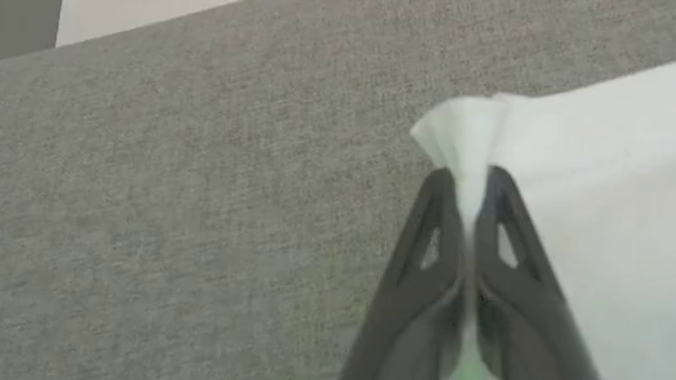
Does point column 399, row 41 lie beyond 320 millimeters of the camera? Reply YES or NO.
NO.
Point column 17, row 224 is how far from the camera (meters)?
About 0.176 meters.
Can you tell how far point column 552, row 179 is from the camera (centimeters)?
About 13.8 centimeters.
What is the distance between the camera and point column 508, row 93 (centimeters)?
About 14.8 centimeters.
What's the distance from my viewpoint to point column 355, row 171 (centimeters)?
About 15.0 centimeters.
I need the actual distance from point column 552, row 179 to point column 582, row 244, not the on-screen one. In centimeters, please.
About 1.6 centimeters.
